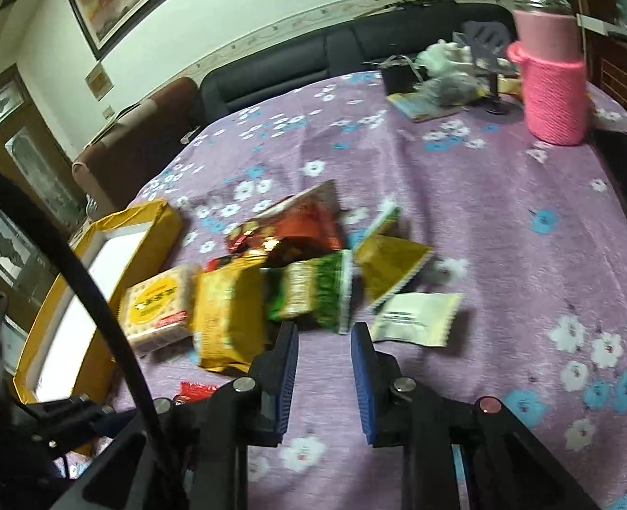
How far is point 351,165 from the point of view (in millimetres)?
278

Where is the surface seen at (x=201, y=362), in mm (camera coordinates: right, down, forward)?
(-74, 70, 168)

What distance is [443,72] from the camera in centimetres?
33.2

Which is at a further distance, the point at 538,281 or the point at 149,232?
the point at 149,232

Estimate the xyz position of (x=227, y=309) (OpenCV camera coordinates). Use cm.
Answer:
(-5.0, 3.1, 15.8)

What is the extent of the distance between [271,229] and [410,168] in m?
0.133

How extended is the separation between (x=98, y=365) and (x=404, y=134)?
387 mm

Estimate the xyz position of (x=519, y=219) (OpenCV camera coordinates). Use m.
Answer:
(0.149, -0.026, 0.166)

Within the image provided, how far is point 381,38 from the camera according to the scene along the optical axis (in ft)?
3.227

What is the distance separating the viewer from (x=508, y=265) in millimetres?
150

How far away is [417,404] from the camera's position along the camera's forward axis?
2.59 inches

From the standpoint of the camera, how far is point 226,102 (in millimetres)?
1370

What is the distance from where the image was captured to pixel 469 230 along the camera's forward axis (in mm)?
179

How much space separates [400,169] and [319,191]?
0.246 ft

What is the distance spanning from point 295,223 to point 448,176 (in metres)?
0.138

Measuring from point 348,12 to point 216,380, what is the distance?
1634mm

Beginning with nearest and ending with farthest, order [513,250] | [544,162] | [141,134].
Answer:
[513,250] < [544,162] < [141,134]

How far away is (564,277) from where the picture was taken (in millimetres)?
126

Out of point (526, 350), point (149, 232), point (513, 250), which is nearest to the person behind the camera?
point (526, 350)

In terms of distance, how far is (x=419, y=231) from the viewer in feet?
0.617

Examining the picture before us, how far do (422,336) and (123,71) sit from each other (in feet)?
8.075

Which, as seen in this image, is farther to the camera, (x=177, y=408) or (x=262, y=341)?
(x=262, y=341)

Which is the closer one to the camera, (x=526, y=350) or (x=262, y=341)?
(x=526, y=350)
